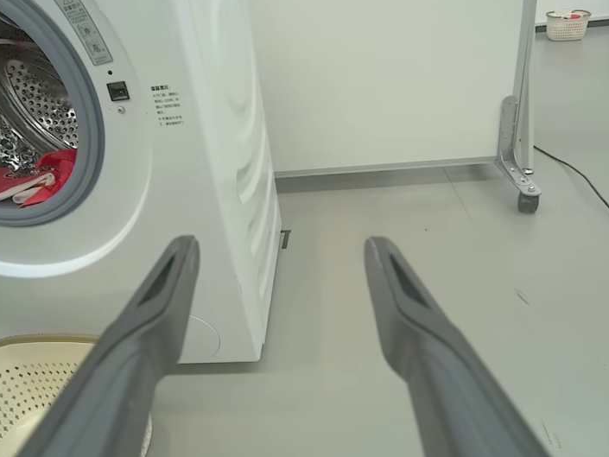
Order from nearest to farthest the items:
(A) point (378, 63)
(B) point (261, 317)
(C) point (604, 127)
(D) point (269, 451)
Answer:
(D) point (269, 451), (B) point (261, 317), (A) point (378, 63), (C) point (604, 127)

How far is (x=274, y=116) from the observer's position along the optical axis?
1.125 metres

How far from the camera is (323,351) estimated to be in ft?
2.442

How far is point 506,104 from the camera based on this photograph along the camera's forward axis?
1103 mm

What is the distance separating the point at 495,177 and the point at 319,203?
502 mm

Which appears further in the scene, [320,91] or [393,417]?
[320,91]

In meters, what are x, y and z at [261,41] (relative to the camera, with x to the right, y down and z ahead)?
(-0.105, -0.444, 1.024)

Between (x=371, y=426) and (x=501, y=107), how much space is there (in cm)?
85.7

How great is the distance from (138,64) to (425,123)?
0.841 m

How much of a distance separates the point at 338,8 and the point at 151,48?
2.183ft

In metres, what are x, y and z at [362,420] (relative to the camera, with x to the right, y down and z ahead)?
(0.083, 0.278, 0.619)

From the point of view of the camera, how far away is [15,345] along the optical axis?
1.988 feet

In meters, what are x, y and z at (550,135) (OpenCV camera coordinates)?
(0.798, -0.303, 1.473)

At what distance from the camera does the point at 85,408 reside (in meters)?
0.067

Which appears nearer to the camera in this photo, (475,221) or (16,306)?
(16,306)

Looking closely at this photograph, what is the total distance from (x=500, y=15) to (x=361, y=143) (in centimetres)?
41.1

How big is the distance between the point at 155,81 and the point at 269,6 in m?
0.632

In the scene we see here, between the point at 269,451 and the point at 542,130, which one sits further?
the point at 542,130

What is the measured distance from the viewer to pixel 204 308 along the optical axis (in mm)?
626

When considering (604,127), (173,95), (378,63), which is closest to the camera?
(173,95)

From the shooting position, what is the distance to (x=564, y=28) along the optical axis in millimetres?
2550

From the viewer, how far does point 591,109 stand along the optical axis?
1637 mm

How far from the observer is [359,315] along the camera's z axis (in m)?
0.816
